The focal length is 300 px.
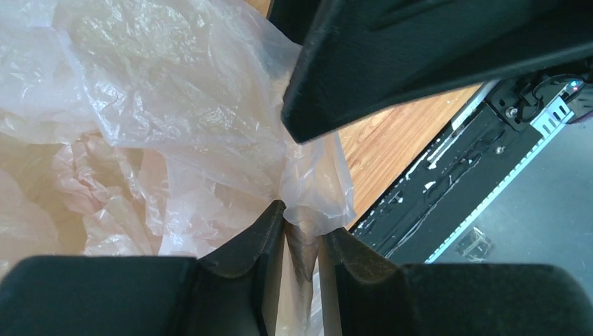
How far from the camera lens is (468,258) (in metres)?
0.45

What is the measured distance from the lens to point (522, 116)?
39.5 centimetres

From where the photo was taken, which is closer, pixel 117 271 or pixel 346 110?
pixel 117 271

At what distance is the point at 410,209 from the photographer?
41.9 centimetres

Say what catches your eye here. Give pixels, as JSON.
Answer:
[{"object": "bag", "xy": [175, 105]}]

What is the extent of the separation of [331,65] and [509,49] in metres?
0.04

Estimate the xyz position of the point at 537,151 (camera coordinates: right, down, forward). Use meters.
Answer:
(0.329, -0.027, 0.416)

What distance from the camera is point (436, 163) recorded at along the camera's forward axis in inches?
15.97

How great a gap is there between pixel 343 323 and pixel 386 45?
0.195 feet

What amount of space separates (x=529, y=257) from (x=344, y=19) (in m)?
0.55

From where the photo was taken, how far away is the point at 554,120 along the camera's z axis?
0.41 meters

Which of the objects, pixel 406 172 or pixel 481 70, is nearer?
pixel 481 70

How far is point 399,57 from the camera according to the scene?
0.07 metres

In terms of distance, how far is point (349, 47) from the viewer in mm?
66

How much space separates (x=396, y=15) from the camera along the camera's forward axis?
62 mm

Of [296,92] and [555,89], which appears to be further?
[555,89]

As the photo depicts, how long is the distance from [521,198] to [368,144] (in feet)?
0.81

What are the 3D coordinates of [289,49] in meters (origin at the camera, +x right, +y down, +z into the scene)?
(-0.005, -0.048, 0.119)
